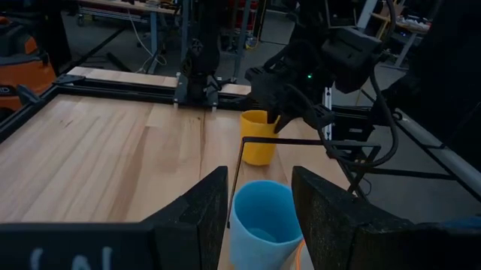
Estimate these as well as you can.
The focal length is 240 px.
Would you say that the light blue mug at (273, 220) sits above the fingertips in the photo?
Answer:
no
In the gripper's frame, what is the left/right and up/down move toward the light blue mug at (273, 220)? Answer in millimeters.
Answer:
right by 32 mm and down by 170 mm
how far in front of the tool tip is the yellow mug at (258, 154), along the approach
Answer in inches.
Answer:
about 14.9 in
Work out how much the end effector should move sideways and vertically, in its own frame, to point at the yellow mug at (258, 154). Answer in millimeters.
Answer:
right by 22 mm and down by 156 mm
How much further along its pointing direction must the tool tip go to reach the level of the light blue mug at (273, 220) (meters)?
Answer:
about 0.183 m
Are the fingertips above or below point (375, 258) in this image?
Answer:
above
